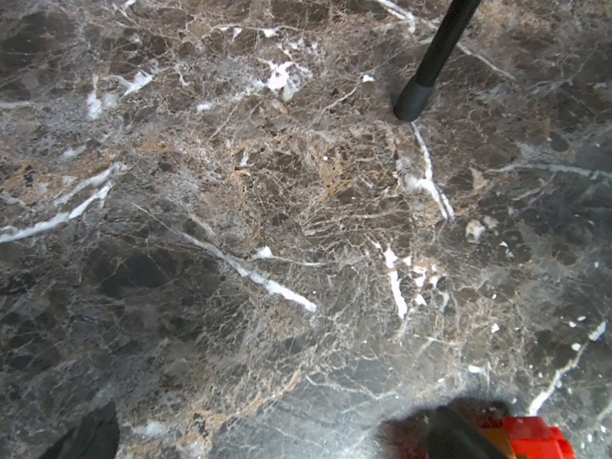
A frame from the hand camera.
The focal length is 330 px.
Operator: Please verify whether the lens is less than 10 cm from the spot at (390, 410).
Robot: No.
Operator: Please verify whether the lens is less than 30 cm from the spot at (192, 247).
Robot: Yes.
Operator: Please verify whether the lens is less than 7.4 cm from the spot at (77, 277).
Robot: No.
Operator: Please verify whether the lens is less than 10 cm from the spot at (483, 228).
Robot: No.
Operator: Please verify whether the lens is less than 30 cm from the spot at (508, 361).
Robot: Yes.
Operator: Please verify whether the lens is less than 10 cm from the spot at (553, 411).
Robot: No.
